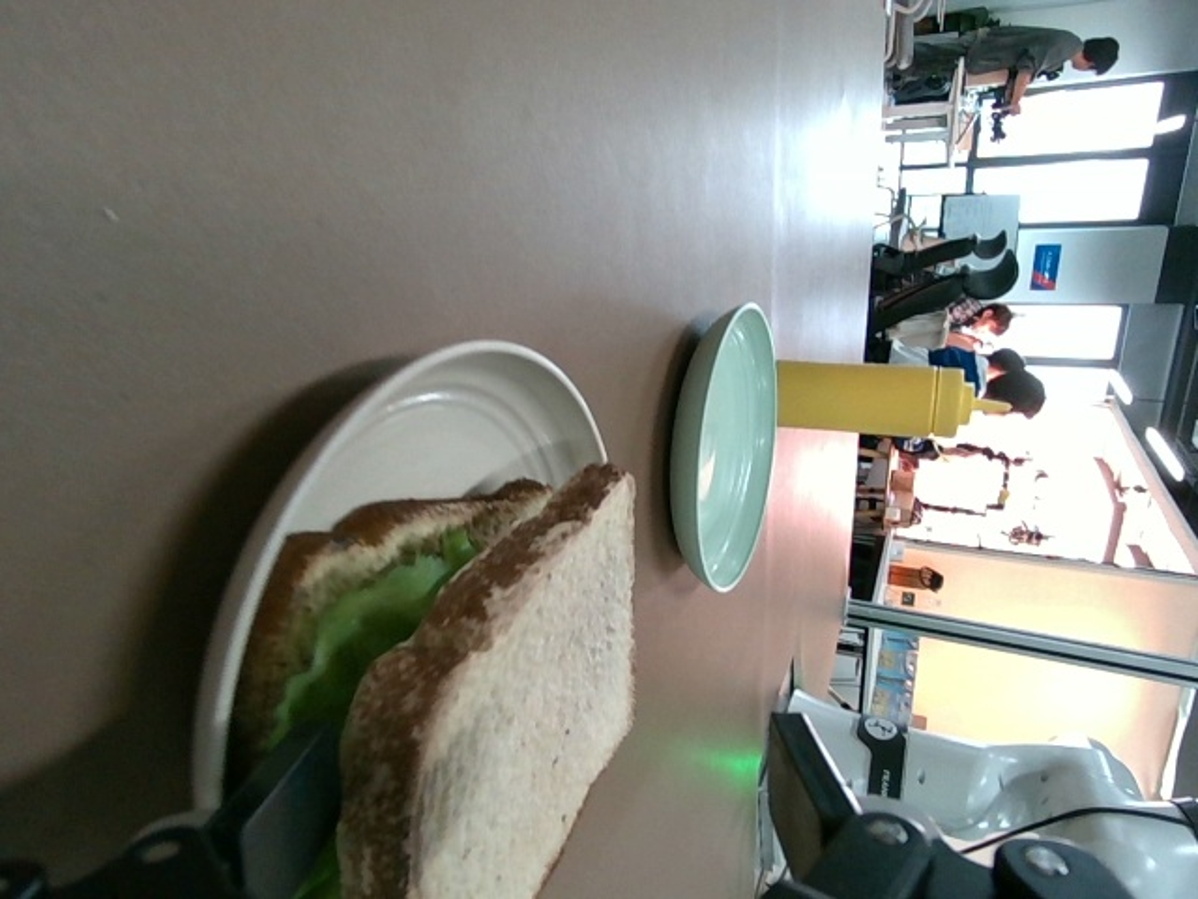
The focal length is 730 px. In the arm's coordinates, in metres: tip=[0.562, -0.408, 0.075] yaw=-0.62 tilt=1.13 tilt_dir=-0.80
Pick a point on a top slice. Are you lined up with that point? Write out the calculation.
Top slice: pixel (506, 695)
Where the gripper would land if lowered straight down: (502, 715)
Error right in the picture ≈ 0.002 m
Error up in the picture ≈ 0.004 m
Picture right, in the arm's axes = (cos(yaw), sin(yaw)) = (cos(-0.62), sin(-0.62)) = (0.814, -0.581)
Picture up, in the arm's axes = (-sin(yaw), cos(yaw)) = (0.581, 0.814)
Move = error right · picture right + error up · picture up = 0.002 · (0.814, -0.581) + 0.004 · (0.581, 0.814) = (0.004, 0.002) m
New position = tip + move = (0.562, -0.408) + (0.004, 0.002) = (0.566, -0.406) m
Distance to move = √(0.004² + 0.002²) = 0.004 m
Lined up (within 0.02 m)? 0.004 < 0.02, so yes
